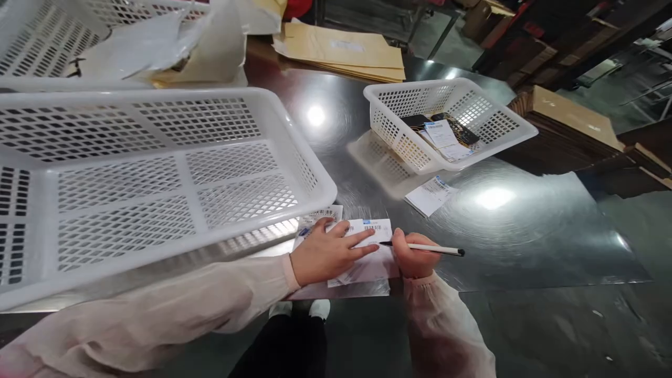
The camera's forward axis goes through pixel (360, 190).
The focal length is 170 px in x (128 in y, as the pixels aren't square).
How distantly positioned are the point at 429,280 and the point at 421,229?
1.980 feet

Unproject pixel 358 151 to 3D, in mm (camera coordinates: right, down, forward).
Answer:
(-6, -166, 533)

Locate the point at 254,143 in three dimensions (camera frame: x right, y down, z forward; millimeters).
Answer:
(-229, -132, 357)

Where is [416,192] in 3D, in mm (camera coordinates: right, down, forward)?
(129, 6, 387)

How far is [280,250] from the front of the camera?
0.280 meters

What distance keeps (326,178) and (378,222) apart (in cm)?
16.7

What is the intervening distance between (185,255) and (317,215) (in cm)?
20.2

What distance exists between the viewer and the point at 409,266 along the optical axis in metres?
0.252

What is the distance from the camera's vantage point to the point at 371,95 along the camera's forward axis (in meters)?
0.358

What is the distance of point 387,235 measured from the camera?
322mm

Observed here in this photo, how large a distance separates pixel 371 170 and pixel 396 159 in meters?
0.113

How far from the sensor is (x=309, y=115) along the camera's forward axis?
3.365 metres

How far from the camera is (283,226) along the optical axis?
0.297 m

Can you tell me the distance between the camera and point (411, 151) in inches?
14.52

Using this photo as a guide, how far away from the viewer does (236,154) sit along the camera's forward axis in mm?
339

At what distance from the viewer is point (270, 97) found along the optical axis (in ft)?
0.928
